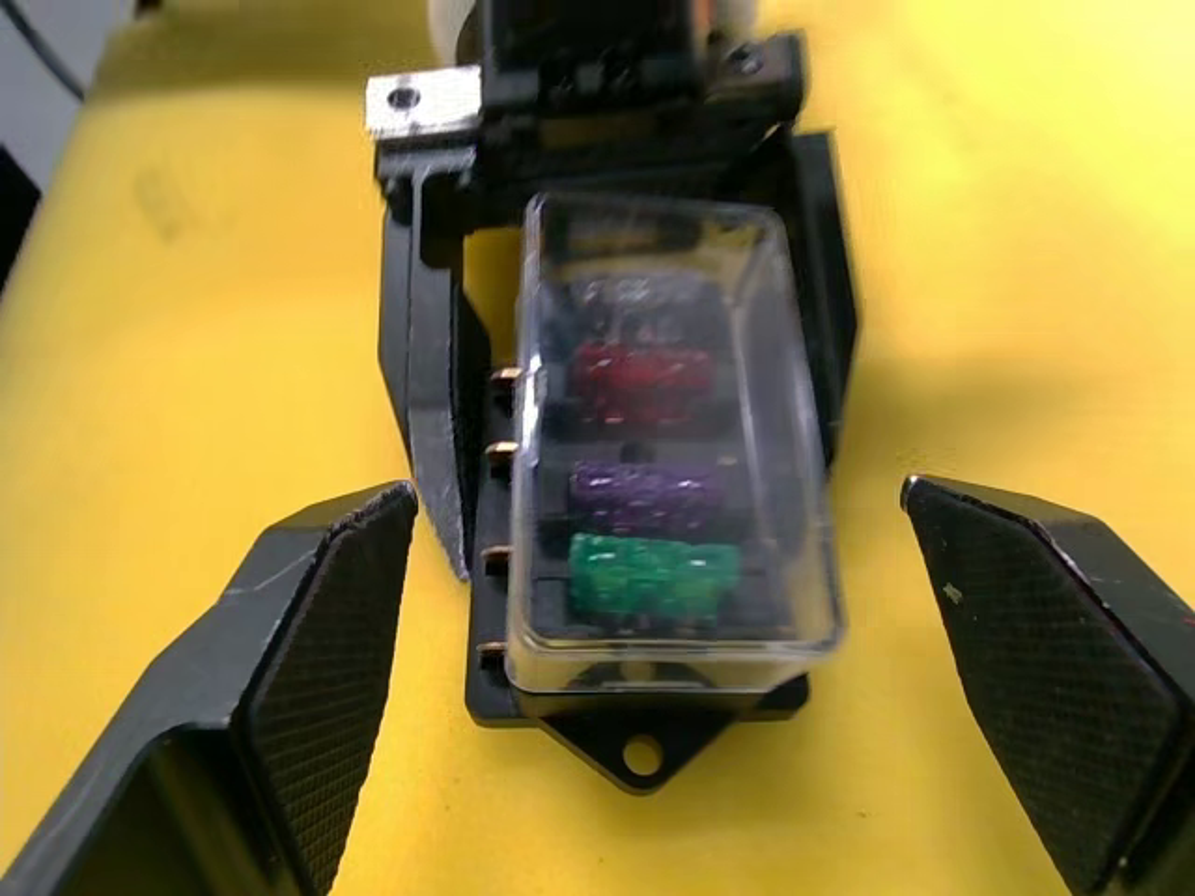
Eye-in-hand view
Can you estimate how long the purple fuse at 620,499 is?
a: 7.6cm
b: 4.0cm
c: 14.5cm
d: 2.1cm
d
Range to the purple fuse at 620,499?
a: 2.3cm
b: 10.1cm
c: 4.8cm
b
